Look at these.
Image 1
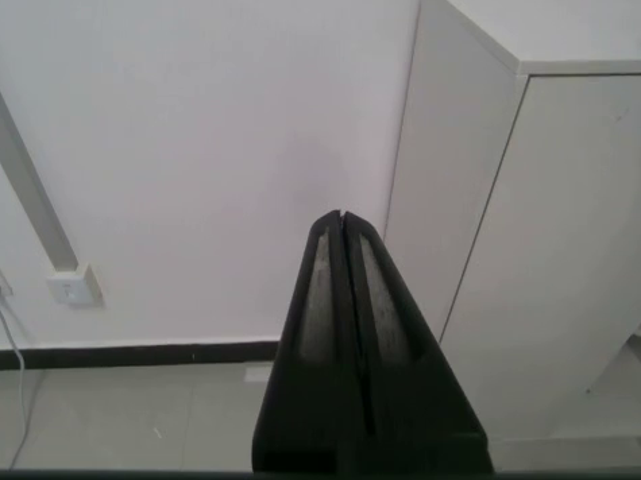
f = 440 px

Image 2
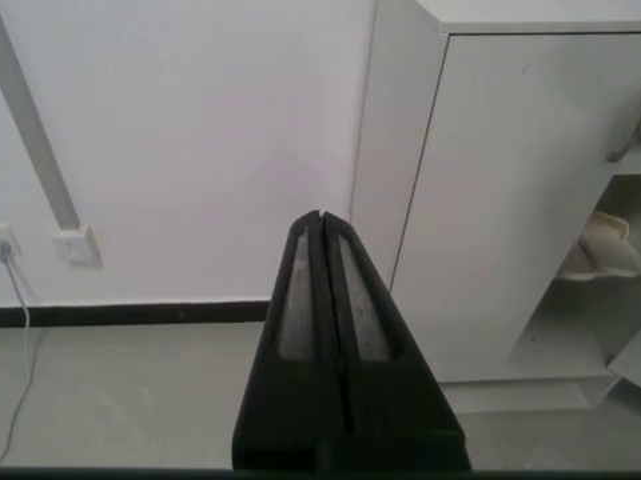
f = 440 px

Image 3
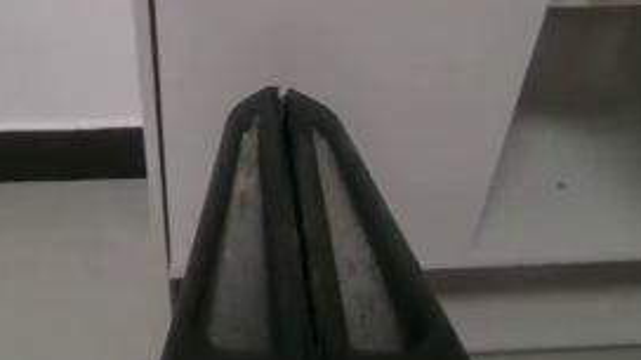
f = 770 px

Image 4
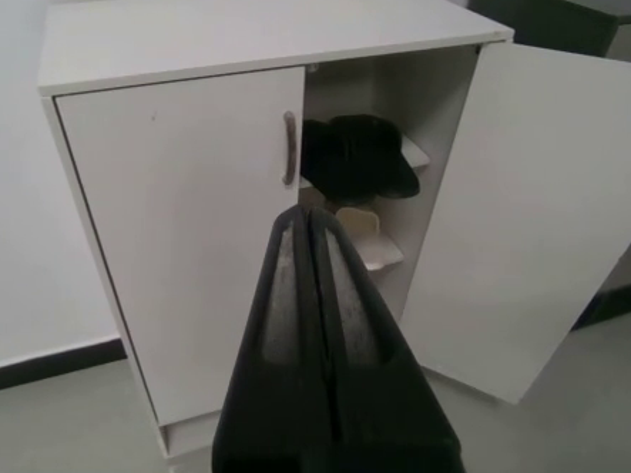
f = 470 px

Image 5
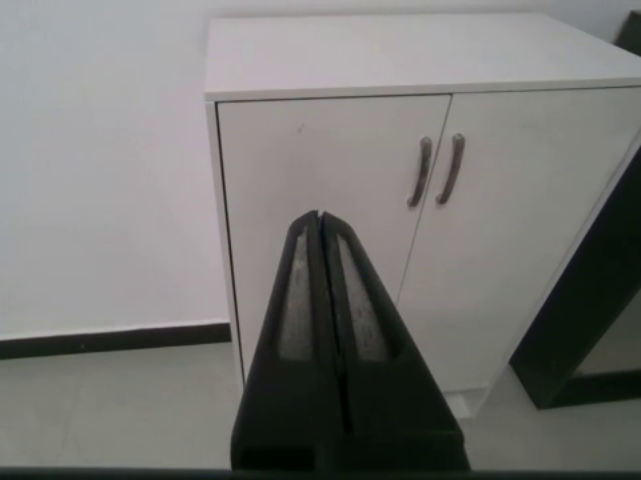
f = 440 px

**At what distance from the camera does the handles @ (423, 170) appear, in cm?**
Maybe 48.1 centimeters.

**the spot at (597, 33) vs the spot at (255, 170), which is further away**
The farther one is the spot at (597, 33).

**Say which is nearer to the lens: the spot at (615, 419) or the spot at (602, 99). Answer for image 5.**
That's the spot at (602, 99).

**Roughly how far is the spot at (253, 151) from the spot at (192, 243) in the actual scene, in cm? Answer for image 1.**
About 19.6 centimeters apart.

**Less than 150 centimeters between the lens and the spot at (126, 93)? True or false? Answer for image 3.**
true

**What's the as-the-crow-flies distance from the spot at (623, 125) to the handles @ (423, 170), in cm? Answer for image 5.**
Straight line: 22.2 centimeters.

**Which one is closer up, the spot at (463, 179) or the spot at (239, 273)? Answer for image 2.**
I'd say the spot at (463, 179).

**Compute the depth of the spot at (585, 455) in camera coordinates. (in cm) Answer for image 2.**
Somewhere near 85.9 centimeters.

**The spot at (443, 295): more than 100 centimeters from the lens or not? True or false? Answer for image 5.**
false

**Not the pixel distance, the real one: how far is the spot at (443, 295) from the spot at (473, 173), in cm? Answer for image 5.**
They're about 20.7 centimeters apart.

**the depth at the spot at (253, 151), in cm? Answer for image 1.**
The camera is 60.9 centimeters from the spot at (253, 151).

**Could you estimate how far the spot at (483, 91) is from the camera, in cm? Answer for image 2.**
Close to 42.1 centimeters.

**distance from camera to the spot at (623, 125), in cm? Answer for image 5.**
It's roughly 50.2 centimeters from the lens.

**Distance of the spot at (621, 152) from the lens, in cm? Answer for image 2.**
I'd say 49.0 centimeters.

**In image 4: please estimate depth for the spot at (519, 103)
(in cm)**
Looks like 54.9 centimeters.

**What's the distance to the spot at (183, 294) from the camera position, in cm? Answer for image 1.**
The spot at (183, 294) sits about 78.4 centimeters away.

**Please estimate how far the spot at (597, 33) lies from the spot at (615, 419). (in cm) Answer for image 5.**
That's roughly 78.6 centimeters.

